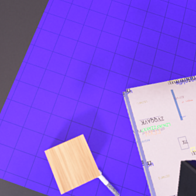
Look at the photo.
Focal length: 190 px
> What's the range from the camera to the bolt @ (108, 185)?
0.207 metres
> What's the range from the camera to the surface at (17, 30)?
0.234 metres
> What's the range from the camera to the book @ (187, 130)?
0.232 metres
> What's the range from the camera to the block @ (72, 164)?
0.160 metres
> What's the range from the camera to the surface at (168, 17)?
0.283 metres
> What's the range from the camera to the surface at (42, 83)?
0.224 metres
